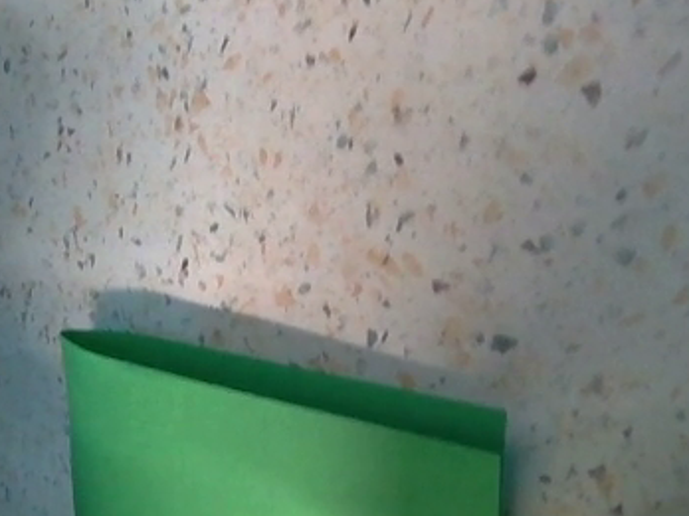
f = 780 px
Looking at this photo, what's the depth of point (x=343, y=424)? From where the picture was taken, point (x=343, y=424) is about 11.1 centimetres away.
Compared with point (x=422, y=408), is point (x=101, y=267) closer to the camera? No.
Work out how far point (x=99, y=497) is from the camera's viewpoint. Measured from the camera, point (x=99, y=497) is 15.3 centimetres away.
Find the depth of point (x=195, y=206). From where the picture was taken, point (x=195, y=206) is about 13.7 centimetres away.
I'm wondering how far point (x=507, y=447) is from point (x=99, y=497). Point (x=507, y=447) lies at a distance from point (x=99, y=497) of about 9.4 centimetres.
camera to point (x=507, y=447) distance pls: The distance from the camera to point (x=507, y=447) comes out to 9.6 centimetres.
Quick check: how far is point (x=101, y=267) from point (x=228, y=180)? Point (x=101, y=267) and point (x=228, y=180) sit about 4.2 centimetres from each other.
